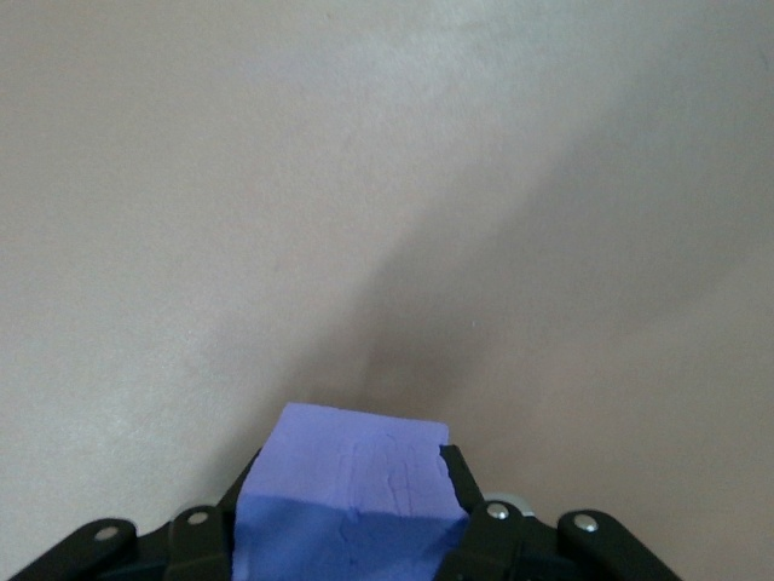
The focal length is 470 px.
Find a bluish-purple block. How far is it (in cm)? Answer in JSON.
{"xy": [347, 493], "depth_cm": 12.4}
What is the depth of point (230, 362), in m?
0.228
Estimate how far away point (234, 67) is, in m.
0.208
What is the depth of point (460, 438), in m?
0.235
